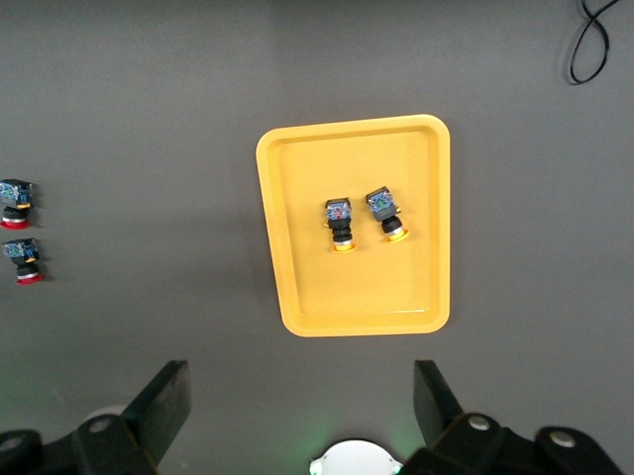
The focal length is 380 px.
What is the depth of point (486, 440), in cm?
9.7
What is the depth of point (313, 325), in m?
0.64
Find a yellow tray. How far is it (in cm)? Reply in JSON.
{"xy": [379, 289], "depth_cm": 62.5}
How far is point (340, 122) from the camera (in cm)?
54.5
